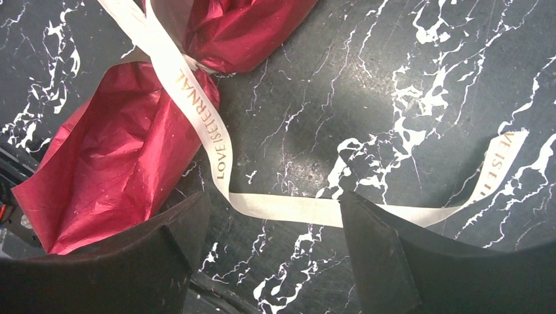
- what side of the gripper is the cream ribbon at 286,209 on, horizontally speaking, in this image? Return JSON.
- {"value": "right"}
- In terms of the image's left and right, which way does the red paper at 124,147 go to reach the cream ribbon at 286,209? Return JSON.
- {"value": "right"}
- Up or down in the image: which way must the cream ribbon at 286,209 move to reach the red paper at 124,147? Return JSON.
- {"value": "up"}
